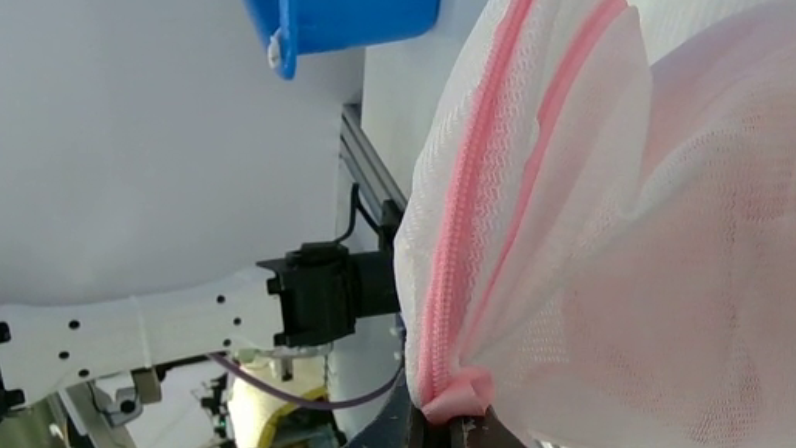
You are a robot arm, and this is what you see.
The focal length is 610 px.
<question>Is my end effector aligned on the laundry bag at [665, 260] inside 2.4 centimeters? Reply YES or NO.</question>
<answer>NO</answer>
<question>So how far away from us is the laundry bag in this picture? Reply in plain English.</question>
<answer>About 15.5 centimeters.</answer>
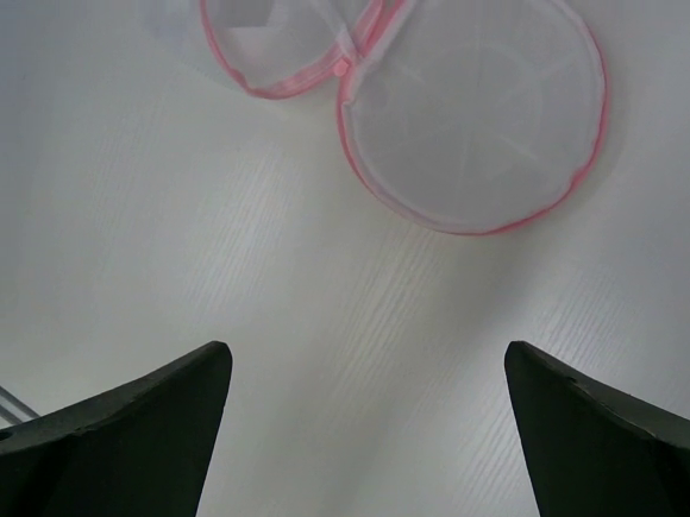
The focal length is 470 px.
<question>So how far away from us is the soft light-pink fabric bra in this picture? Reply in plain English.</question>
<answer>About 29.6 centimeters.</answer>
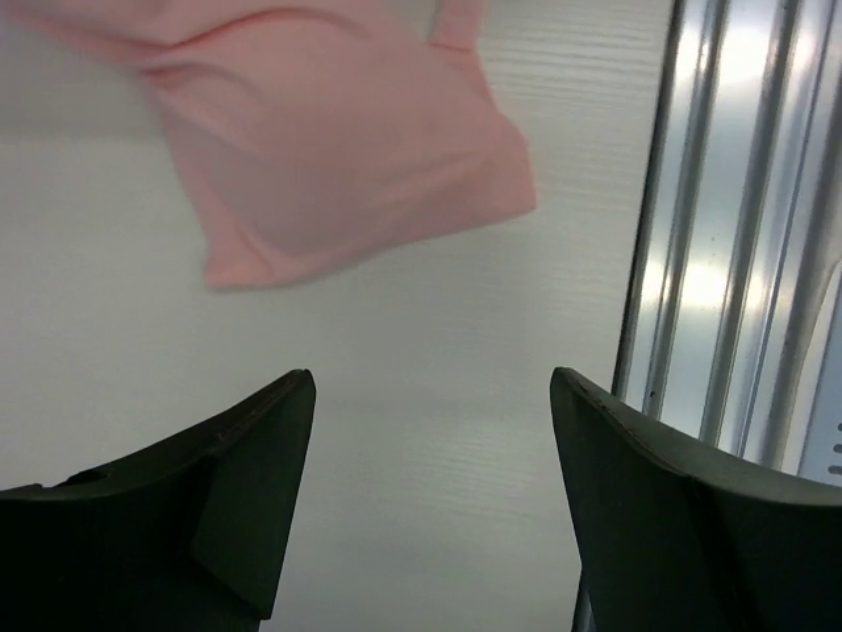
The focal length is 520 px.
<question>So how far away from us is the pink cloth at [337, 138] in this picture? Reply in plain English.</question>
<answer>About 23.6 centimeters.</answer>
